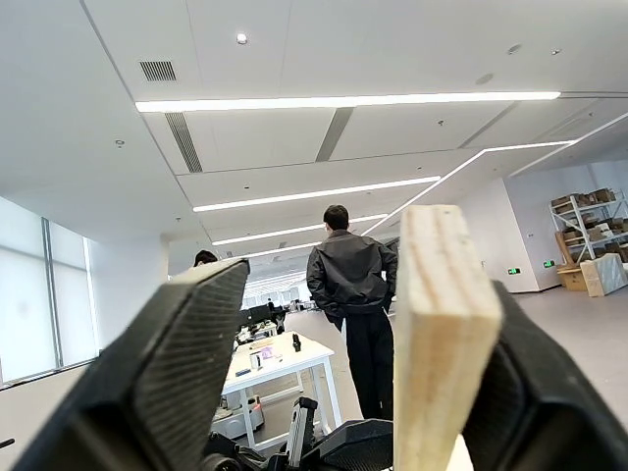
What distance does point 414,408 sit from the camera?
0.212 feet

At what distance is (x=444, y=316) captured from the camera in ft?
0.171

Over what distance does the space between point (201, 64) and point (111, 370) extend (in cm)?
225.5

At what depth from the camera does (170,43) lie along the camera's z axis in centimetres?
167.9

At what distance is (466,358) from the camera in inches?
2.18

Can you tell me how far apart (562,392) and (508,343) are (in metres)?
0.011

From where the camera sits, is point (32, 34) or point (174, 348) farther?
point (32, 34)

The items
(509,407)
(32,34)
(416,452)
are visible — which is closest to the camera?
(509,407)

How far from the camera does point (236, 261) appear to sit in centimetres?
9.5

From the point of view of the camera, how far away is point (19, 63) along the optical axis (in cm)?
155.7

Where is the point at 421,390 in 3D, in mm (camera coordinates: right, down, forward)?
(19, 29, 61)

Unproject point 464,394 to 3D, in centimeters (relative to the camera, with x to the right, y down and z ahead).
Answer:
(2.7, 2.9, 6.0)

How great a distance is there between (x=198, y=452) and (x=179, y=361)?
28mm

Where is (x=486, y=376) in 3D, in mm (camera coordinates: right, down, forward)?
(31, 25, 58)

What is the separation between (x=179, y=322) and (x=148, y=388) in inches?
0.53

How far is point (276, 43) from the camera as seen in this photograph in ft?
6.001

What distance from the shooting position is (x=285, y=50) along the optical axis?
1889 millimetres

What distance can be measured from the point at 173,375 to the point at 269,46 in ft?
7.246

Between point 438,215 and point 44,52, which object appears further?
point 44,52

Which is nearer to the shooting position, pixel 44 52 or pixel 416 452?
pixel 416 452

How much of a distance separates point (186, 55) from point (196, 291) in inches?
86.64

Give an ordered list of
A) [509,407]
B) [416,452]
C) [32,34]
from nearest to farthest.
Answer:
[509,407], [416,452], [32,34]

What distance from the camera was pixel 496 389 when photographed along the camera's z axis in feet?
0.184
